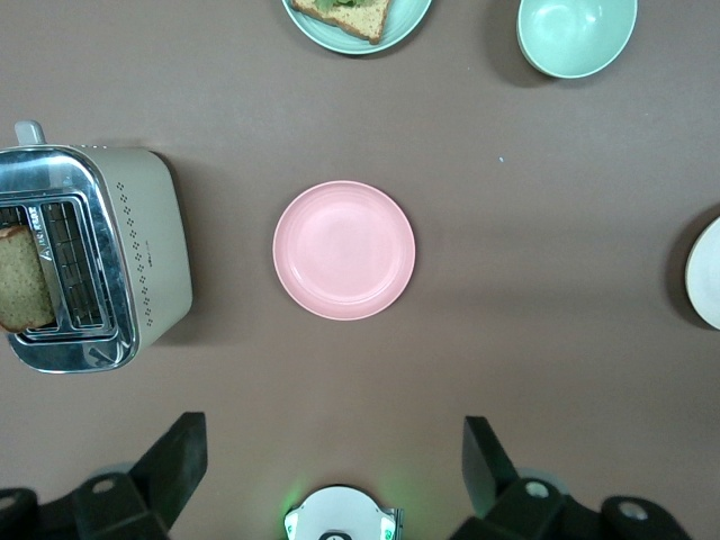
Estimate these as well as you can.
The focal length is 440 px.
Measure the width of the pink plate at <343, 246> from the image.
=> About 200 mm
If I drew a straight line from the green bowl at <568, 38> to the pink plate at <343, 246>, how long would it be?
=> About 393 mm
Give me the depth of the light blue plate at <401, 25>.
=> About 549 mm
